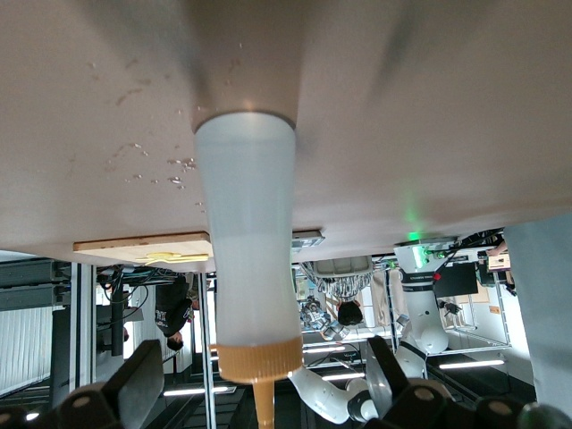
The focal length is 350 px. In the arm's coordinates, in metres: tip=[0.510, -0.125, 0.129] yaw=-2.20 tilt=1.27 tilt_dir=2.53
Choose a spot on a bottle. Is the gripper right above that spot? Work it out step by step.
Bottle: pixel (248, 241)
Where the gripper would land: (249, 84)
Offset right in the image ≈ -0.009 m
Offset up in the image ≈ -0.039 m
Image right, in the arm's axes = (cos(yaw), sin(yaw)) = (cos(-2.20), sin(-2.20)) = (-0.589, -0.808)
Image up, in the arm's axes = (-sin(yaw), cos(yaw)) = (0.808, -0.589)
Move = offset right · image right + offset up · image up = -0.009 · (-0.589, -0.808) + (-0.039) · (0.808, -0.589) = (-0.026, 0.030) m
New position = tip + move = (0.510, -0.125) + (-0.026, 0.030) = (0.484, -0.095) m
Distance to move = √((-0.026)² + 0.030²) = 0.040 m
Lined up (within 0.02 m)? 0.040 ≥ 0.02, so no
